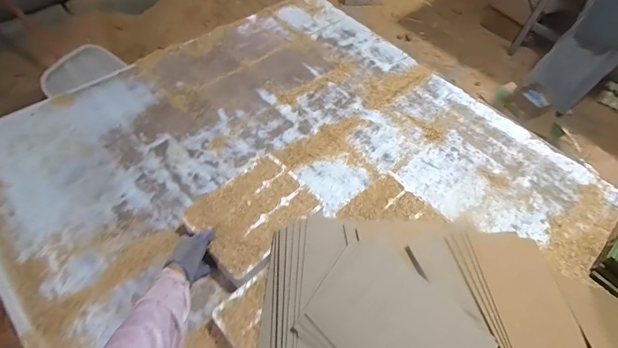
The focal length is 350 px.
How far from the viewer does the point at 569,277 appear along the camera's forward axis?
0.761 m

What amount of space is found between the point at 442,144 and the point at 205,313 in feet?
2.407

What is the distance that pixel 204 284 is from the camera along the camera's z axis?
69.5 centimetres

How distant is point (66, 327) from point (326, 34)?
107.6 centimetres

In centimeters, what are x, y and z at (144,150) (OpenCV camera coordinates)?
(-41.3, -6.0, 87.1)

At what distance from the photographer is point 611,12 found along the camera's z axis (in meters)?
1.611

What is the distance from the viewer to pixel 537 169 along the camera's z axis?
0.943 metres

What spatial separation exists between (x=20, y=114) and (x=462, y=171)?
3.805ft

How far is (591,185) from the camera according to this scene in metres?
0.932

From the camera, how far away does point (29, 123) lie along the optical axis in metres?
0.855

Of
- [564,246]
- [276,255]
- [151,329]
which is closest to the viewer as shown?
[151,329]

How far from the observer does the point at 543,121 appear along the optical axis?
1956 mm

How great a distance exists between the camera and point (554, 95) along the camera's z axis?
6.429 feet

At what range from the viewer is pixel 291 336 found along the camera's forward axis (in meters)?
0.547

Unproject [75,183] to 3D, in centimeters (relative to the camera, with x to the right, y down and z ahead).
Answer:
(-53.7, 2.3, 79.8)

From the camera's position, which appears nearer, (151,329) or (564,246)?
(151,329)

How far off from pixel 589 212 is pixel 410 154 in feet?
1.537

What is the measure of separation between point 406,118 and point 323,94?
0.255m

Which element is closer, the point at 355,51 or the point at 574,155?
the point at 355,51

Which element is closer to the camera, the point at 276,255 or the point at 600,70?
the point at 276,255

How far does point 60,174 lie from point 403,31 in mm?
2485

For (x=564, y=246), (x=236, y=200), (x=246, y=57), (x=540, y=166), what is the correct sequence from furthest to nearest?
(x=246, y=57) → (x=540, y=166) → (x=564, y=246) → (x=236, y=200)

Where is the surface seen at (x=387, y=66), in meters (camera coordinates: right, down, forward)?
(0.255, -0.348, 1.124)
